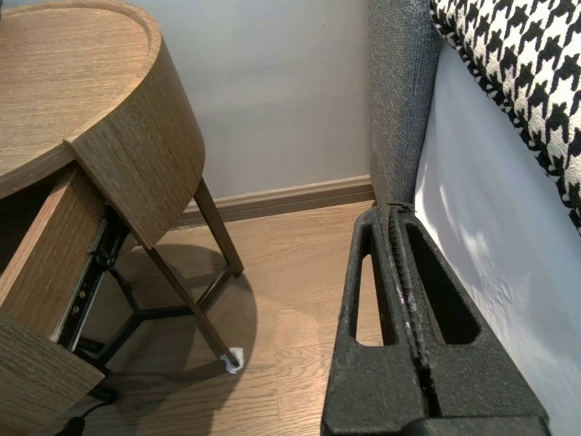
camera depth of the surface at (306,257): 102.1 centimetres.
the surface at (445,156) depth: 41.6 centimetres.
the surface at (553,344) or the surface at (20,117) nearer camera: The surface at (553,344).
